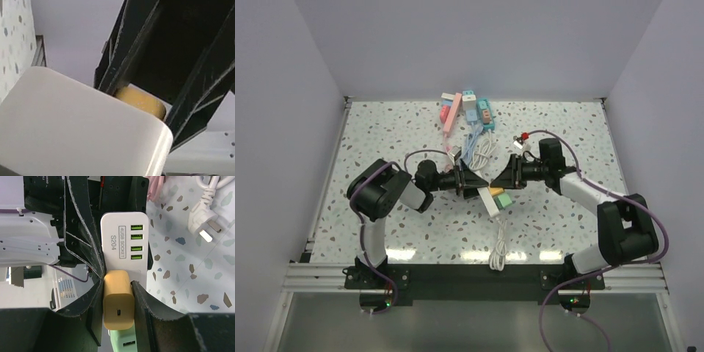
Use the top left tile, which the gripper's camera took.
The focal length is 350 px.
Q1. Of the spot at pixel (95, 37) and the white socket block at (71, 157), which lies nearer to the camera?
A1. the white socket block at (71, 157)

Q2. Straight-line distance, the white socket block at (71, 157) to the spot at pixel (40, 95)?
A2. ~20 mm

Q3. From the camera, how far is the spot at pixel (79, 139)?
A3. ~88 mm

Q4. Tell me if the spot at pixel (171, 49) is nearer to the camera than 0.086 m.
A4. no

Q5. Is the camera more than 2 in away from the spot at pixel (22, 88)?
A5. yes

